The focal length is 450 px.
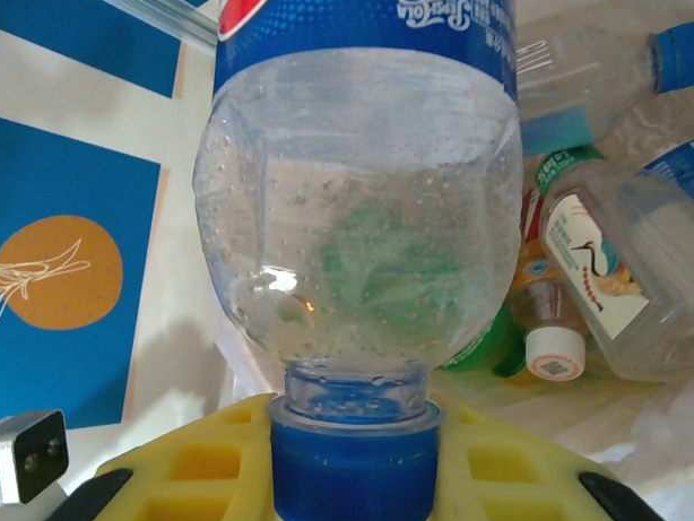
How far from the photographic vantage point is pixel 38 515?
270 mm

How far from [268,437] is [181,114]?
0.755 meters

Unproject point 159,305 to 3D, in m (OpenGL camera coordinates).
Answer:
(-0.304, -0.074, -0.721)

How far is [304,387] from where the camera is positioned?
73mm

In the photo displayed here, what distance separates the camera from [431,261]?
0.073 metres

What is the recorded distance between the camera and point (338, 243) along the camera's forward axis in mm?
73

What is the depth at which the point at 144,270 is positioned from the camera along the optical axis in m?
0.699

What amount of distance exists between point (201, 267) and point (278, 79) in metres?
0.739

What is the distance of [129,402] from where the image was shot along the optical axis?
693 millimetres

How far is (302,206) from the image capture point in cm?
7.4

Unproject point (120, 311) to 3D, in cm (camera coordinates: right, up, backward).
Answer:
(-34.6, -7.8, -67.6)

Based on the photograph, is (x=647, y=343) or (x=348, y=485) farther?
(x=647, y=343)

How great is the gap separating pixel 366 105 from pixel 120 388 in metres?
0.737

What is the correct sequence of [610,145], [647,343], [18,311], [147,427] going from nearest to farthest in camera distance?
[647,343]
[610,145]
[18,311]
[147,427]

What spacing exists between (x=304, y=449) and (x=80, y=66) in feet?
2.377

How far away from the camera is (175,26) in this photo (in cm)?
70.2

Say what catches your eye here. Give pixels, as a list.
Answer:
- clear blue-labelled plastic bottle (356, 217)

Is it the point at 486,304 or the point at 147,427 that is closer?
the point at 486,304
